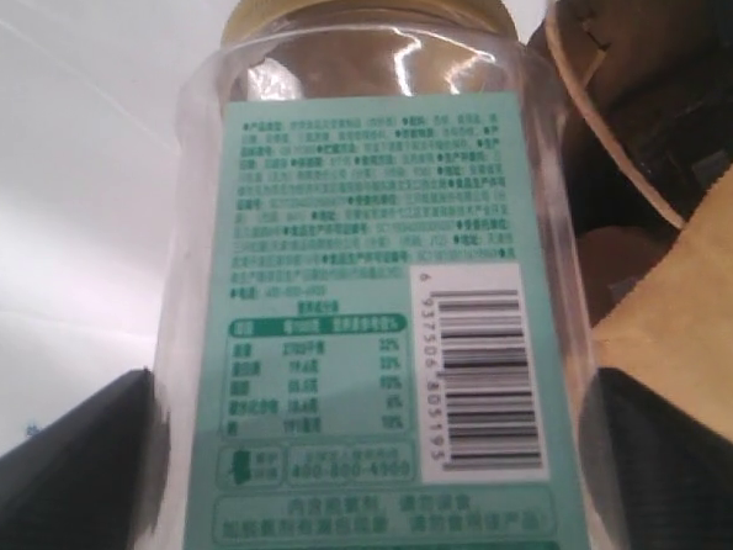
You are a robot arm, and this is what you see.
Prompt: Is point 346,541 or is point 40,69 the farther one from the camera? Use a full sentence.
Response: Between point 346,541 and point 40,69, the one lying at greater depth is point 40,69.

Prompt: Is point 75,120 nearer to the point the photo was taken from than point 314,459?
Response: nope

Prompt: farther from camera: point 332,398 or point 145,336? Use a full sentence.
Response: When point 332,398 and point 145,336 are compared by camera distance, the farther is point 145,336.

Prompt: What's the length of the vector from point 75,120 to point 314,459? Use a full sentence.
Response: The straight-line distance between point 75,120 and point 314,459 is 18.5 inches.

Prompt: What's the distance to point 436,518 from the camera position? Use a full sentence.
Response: Along the camera's viewing axis, point 436,518 is 2.7 inches out.

